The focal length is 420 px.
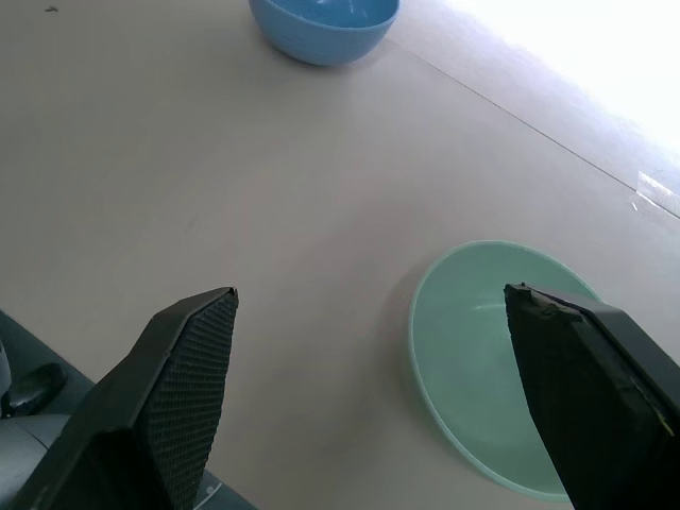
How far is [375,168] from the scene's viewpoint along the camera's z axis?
32.5 cm

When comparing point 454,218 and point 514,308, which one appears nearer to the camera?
point 514,308

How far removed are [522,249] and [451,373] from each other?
0.092 metres

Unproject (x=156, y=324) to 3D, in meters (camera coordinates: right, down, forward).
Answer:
(-0.032, 0.012, 0.076)

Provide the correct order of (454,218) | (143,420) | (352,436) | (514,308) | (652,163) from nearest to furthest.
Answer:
(143,420)
(514,308)
(352,436)
(454,218)
(652,163)

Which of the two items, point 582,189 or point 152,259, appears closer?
point 152,259

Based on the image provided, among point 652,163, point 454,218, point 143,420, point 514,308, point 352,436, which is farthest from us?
point 652,163

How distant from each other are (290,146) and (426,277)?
0.459ft

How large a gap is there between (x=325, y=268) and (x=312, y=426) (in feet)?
0.317

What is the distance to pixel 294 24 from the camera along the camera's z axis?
12.68 inches

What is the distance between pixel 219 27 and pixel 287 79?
0.079 meters

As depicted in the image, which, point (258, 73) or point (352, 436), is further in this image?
point (258, 73)

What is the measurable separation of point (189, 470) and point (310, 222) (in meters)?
0.220

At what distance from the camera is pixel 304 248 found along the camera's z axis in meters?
0.272

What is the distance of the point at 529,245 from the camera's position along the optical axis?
332 millimetres

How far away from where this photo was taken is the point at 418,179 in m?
0.332

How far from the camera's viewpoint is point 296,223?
279 mm

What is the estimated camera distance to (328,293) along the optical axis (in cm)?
26.0

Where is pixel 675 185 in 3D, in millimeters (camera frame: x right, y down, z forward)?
(365, -76, 443)

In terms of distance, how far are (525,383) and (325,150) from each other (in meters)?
0.257

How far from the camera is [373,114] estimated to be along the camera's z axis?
35.7 centimetres

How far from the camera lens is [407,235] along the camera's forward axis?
29.8cm

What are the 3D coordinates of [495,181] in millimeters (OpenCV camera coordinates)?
(139, -65, 361)
